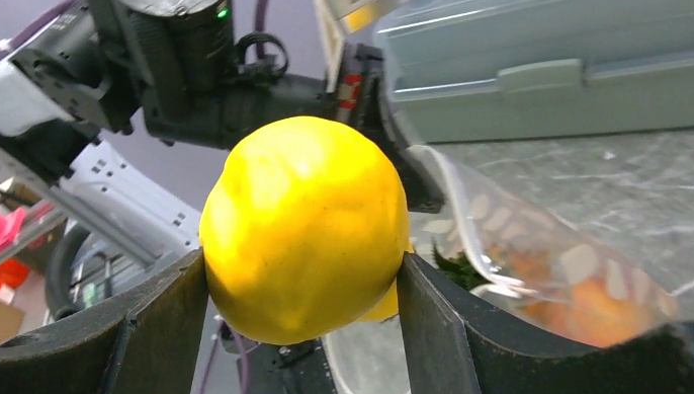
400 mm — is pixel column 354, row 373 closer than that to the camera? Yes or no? No
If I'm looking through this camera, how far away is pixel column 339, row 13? 21.7 cm
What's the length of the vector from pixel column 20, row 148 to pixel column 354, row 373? 43.9 cm
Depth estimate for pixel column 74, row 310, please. 83.7 cm
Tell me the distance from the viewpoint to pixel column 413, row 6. 57.2 cm
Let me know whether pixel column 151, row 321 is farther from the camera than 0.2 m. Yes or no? No
